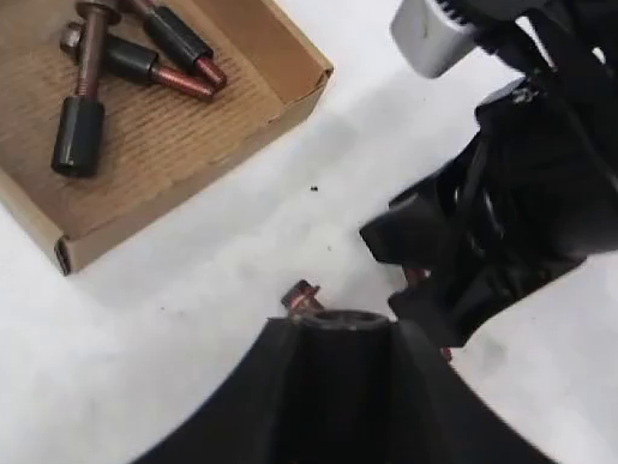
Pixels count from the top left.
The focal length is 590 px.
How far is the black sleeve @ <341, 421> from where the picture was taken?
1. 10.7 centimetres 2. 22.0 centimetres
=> 1
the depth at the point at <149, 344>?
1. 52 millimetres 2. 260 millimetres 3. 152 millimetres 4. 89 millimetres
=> 2
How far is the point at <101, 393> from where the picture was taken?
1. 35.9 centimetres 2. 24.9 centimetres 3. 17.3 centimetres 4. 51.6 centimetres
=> 2
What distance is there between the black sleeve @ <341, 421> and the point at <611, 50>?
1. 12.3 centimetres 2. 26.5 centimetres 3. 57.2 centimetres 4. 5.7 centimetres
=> 1
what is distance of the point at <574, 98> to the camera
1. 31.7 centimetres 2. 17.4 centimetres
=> 2
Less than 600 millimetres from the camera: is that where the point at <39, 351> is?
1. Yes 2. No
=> 1
